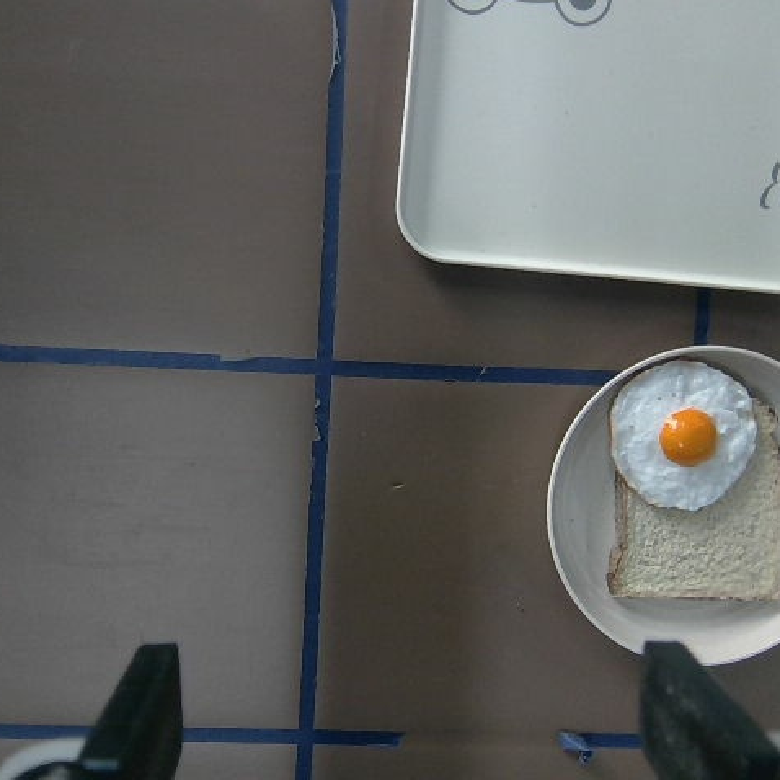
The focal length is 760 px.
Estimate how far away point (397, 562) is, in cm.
48.2
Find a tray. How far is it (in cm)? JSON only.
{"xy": [655, 139], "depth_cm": 47.3}
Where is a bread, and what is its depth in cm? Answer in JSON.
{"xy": [720, 550], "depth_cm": 47.2}
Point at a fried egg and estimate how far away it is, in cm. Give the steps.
Location: (684, 428)
Endpoints: (683, 361), (683, 508)
Size in the image = 508 - 361 = 147 px
Real size ≈ 8.9 cm
Distance = focal length · real size / size in the image = 760 · 8.9 / 147 = 46.0 cm
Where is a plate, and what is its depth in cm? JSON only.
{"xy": [723, 632], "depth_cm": 48.0}
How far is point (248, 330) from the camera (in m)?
0.469
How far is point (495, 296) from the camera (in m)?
0.475
